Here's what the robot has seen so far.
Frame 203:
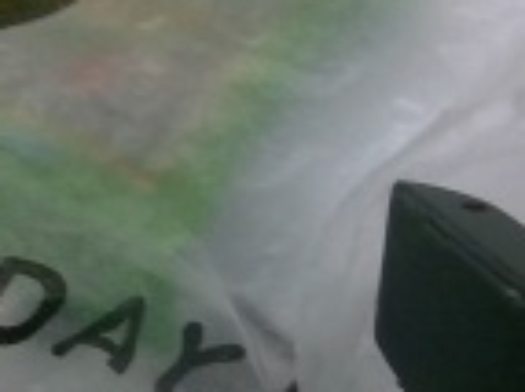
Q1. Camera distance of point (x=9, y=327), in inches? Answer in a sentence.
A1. Relative to the camera, point (x=9, y=327) sits at a depth of 4.5 inches.

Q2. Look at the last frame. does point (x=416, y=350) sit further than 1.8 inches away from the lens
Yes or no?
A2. Yes

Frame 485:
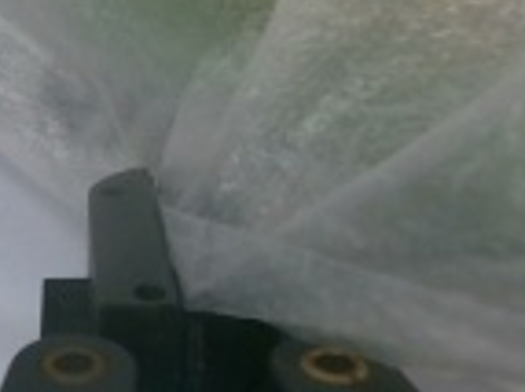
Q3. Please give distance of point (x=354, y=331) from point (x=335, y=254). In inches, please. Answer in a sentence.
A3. Point (x=335, y=254) lies at a distance from point (x=354, y=331) of about 0.3 inches.

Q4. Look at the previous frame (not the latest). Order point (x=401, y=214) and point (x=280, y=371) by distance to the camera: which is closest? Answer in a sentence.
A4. Of point (x=401, y=214) and point (x=280, y=371), the camera is closer to point (x=401, y=214).

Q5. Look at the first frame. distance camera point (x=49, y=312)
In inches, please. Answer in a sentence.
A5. The camera sees point (x=49, y=312) at a depth of 4.7 inches.

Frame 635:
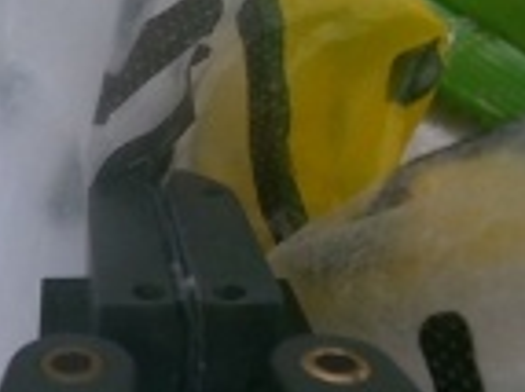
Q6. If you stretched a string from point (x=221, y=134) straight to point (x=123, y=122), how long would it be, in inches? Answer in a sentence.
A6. The 3D distance between point (x=221, y=134) and point (x=123, y=122) comes to 0.6 inches.

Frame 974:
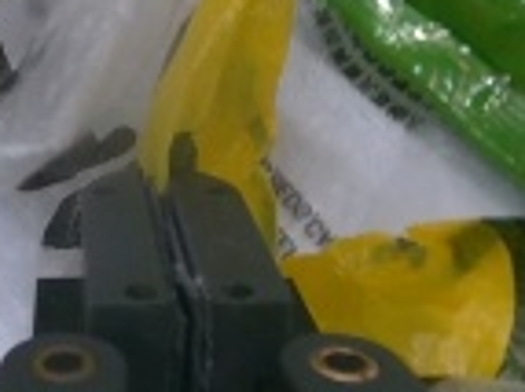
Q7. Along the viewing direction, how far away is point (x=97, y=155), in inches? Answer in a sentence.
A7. In this image, the depth of point (x=97, y=155) is roughly 5.2 inches.

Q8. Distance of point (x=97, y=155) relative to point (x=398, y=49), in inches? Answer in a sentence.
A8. The distance from point (x=398, y=49) to point (x=97, y=155) is 2.4 inches.

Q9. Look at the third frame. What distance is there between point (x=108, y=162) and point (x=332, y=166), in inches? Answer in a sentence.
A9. Taking depth into account, point (x=108, y=162) and point (x=332, y=166) are 1.3 inches apart.

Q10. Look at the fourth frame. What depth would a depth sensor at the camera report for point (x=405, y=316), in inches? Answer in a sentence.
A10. The photo places point (x=405, y=316) at a depth of 3.7 inches.

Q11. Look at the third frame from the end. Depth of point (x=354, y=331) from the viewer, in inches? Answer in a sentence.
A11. The range from the camera to point (x=354, y=331) is 3.3 inches.

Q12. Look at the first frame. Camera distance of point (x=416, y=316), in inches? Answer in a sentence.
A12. The range from the camera to point (x=416, y=316) is 3.9 inches.

